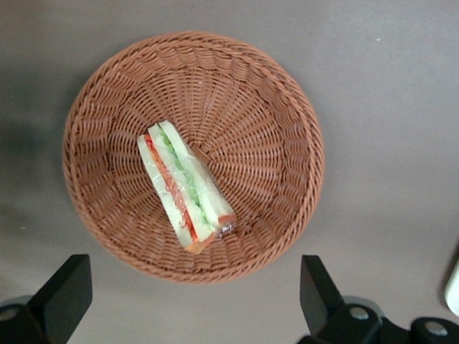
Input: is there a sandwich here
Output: yes
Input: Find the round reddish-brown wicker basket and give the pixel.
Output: (112, 104)
